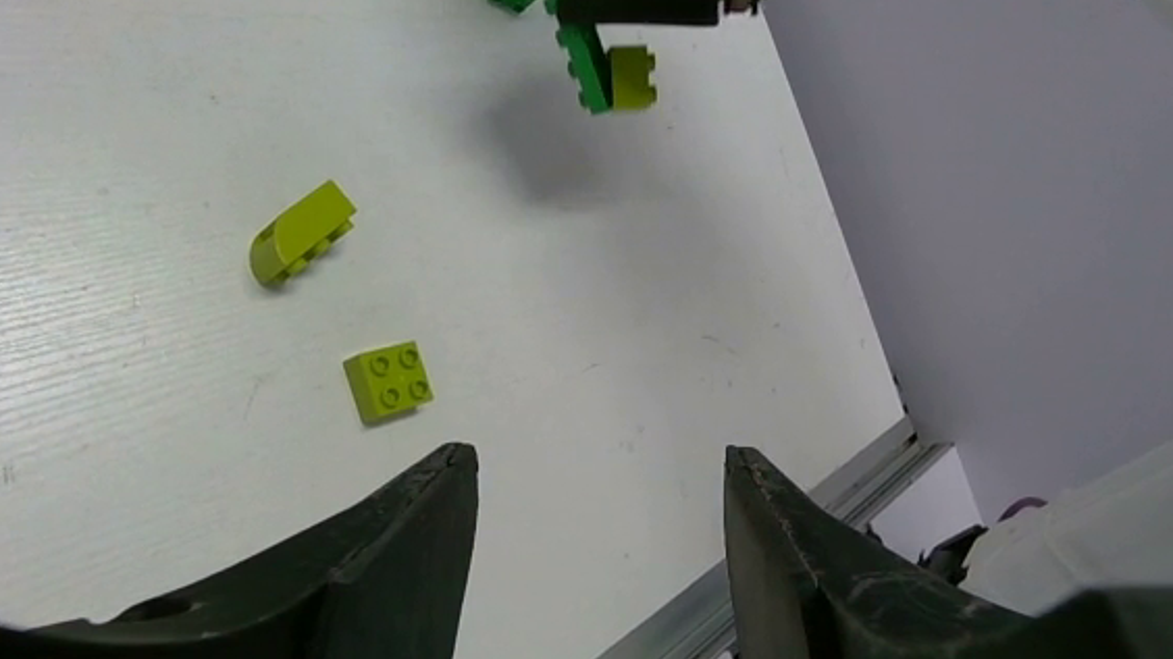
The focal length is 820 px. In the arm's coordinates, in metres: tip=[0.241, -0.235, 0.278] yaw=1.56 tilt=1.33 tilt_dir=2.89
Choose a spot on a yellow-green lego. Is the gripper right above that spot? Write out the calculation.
Yellow-green lego: pixel (302, 233)
Going straight down, the gripper lands at: (164, 571)
Offset right in the image ≈ 0.020 m
Offset up in the image ≈ 0.148 m
Image right, in the arm's axes = (cos(yaw), sin(yaw)) = (cos(1.56), sin(1.56)) = (0.011, 1.000)
Image up, in the arm's axes = (-sin(yaw), cos(yaw)) = (-1.000, 0.011)
Move = offset right × image right + offset up × image up = 0.020 × (0.011, 1.000) + 0.148 × (-1.000, 0.011) = (-0.148, 0.022) m
New position = tip + move = (0.241, -0.235) + (-0.148, 0.022) = (0.093, -0.213) m
Length of the move = √((-0.148)² + 0.022²) = 0.150 m
Lined up (within 0.02 m)? 0.150 ≥ 0.02, so no
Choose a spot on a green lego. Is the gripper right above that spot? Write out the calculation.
Green lego: pixel (385, 379)
Going straight down, the gripper lands at: (164, 571)
Offset right in the image ≈ 0.075 m
Offset up in the image ≈ 0.096 m
Image right, in the arm's axes = (cos(yaw), sin(yaw)) = (cos(1.56), sin(1.56)) = (0.011, 1.000)
Image up, in the arm's axes = (-sin(yaw), cos(yaw)) = (-1.000, 0.011)
Move = offset right × image right + offset up × image up = 0.075 × (0.011, 1.000) + 0.096 × (-1.000, 0.011) = (-0.095, 0.076) m
New position = tip + move = (0.241, -0.235) + (-0.095, 0.076) = (0.146, -0.159) m
Length of the move = √((-0.095)² + 0.076²) = 0.122 m
Lined up (within 0.02 m)? 0.122 ≥ 0.02, so no
